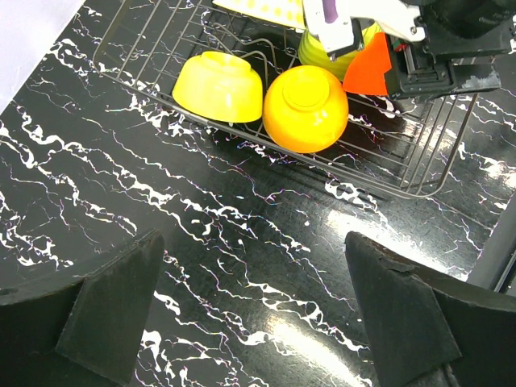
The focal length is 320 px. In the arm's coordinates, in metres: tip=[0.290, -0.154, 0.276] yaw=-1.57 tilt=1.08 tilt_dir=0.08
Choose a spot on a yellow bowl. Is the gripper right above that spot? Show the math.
Yellow bowl: pixel (218, 86)
Spot straight below the gripper: (284, 254)
Offset right in the picture ≈ -0.066 m
Offset up in the picture ≈ 0.176 m
Picture right, in the arm's axes = (cos(yaw), sin(yaw)) = (cos(-1.57), sin(-1.57)) = (0.001, -1.000)
Picture up, in the arm's axes = (-sin(yaw), cos(yaw)) = (1.000, 0.001)
Move = offset right × picture right + offset up × picture up = -0.066 × (0.001, -1.000) + 0.176 × (1.000, 0.001) = (0.176, 0.066) m
New position = tip + move = (0.290, -0.154) + (0.176, 0.066) = (0.466, -0.088) m
Distance to move = √(0.176² + 0.066²) = 0.188 m
Lined up (within 0.02 m)? 0.188 ≥ 0.02, so no
